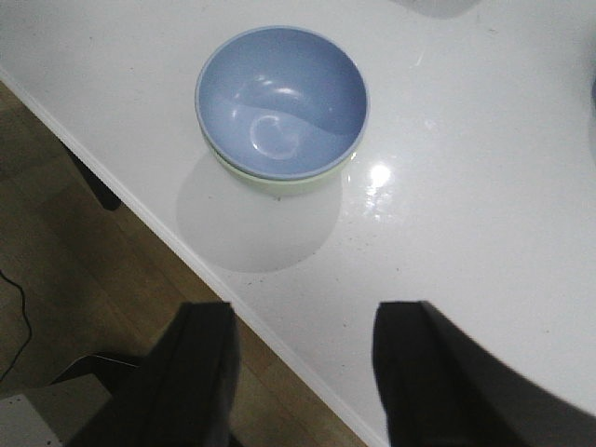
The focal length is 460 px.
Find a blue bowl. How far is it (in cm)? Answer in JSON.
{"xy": [282, 100], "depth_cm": 41.6}
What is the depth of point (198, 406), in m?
0.077
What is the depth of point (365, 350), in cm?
34.4
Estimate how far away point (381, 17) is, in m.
0.503
